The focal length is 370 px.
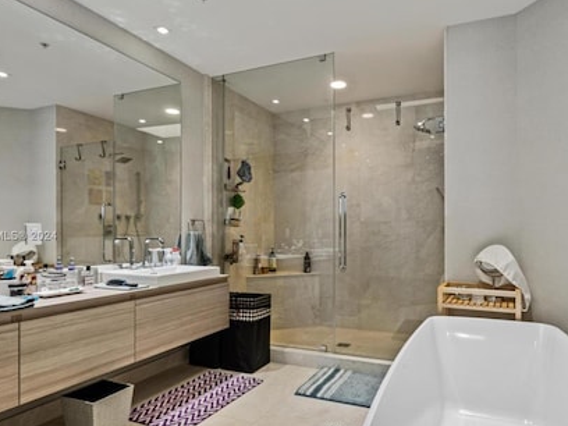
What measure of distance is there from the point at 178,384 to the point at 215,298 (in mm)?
702

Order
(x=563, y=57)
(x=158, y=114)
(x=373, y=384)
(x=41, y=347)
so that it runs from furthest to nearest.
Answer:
(x=158, y=114)
(x=373, y=384)
(x=563, y=57)
(x=41, y=347)

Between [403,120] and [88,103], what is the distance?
294 cm

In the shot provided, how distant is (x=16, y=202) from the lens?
7.74ft

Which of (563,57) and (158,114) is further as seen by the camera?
(158,114)

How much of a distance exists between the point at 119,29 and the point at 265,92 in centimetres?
131

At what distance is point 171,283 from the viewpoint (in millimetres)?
2711

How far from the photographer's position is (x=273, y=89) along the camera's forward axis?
3.71 meters

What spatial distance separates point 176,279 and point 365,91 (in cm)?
277

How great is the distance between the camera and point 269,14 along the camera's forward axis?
2701mm

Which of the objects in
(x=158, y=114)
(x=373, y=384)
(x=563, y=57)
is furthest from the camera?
(x=158, y=114)

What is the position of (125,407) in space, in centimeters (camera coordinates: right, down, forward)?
(-88, 111, 214)

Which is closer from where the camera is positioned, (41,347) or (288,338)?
(41,347)

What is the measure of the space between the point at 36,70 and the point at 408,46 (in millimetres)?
2664

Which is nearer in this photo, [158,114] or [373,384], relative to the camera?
[373,384]

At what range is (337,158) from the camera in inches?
167

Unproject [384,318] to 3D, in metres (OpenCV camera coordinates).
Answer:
(1.14, 1.17, 3.92)

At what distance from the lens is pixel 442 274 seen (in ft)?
12.1

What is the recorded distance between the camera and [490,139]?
265 cm

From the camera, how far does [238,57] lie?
339cm

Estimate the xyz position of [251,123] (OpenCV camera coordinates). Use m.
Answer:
(-0.30, -0.90, 3.88)

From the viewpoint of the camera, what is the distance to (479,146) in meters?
2.69

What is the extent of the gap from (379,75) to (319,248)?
5.95 ft
